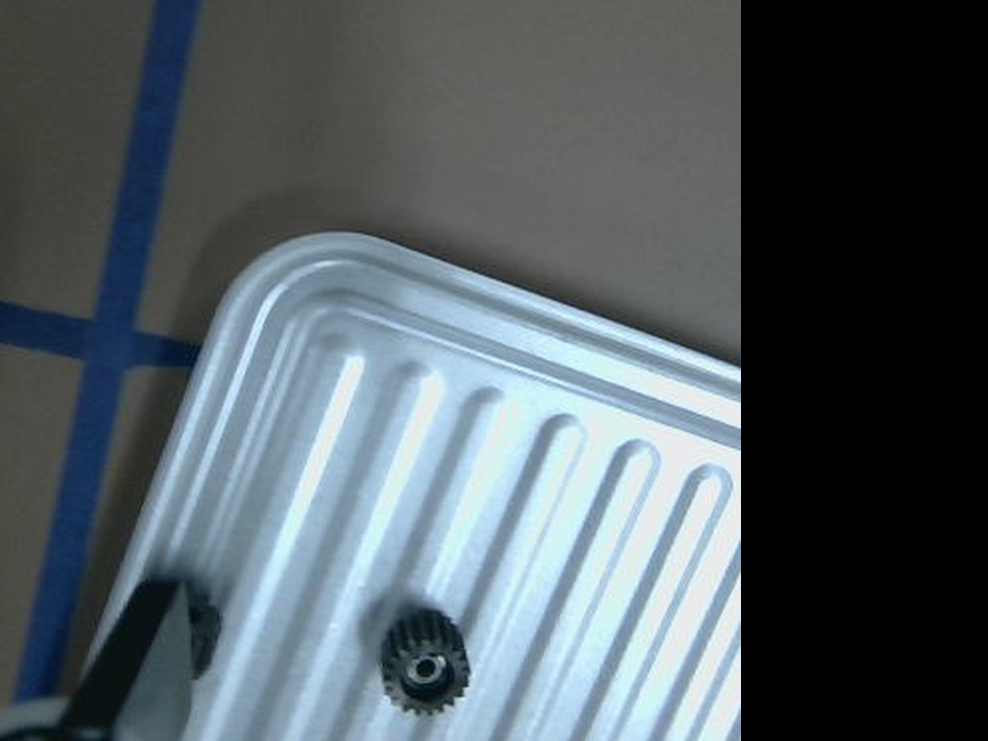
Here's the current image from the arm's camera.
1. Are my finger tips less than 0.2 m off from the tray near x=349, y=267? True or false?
True
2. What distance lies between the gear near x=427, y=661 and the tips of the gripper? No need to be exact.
0.08 m
